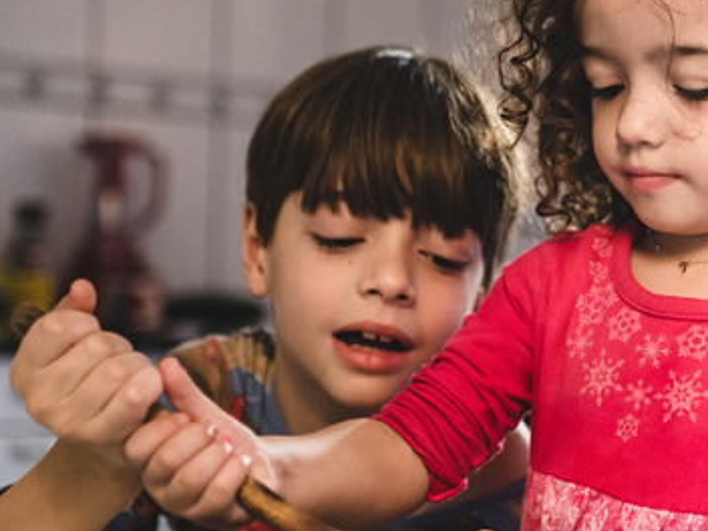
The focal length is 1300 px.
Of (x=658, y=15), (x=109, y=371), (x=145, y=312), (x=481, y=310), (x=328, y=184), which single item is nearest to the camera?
(x=109, y=371)

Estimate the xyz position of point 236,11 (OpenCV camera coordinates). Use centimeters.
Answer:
(-32, -70, 367)

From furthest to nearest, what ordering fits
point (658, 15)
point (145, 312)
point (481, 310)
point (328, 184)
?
point (145, 312), point (328, 184), point (481, 310), point (658, 15)

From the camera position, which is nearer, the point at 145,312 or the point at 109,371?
the point at 109,371

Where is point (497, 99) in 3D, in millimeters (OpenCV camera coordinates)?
(123, -142, 1111)

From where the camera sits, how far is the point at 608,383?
757 mm

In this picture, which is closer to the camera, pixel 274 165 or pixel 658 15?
pixel 658 15

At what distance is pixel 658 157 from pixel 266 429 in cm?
47

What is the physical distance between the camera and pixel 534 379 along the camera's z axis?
0.84m

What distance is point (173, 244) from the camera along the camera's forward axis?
11.7 feet

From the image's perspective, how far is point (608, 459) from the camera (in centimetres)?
74

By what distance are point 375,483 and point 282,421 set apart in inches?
12.3

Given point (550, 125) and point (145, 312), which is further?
point (145, 312)

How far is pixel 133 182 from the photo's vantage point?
132 inches

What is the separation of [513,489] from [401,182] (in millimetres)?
261

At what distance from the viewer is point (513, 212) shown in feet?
3.66

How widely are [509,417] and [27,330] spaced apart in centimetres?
34

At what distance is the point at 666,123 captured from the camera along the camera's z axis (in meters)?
0.71

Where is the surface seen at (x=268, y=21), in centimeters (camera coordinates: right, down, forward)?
(-24, -69, 372)

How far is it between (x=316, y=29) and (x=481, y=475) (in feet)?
9.63

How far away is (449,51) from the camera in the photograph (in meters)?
4.01

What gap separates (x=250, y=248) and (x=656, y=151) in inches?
18.9

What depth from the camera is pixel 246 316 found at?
323 cm
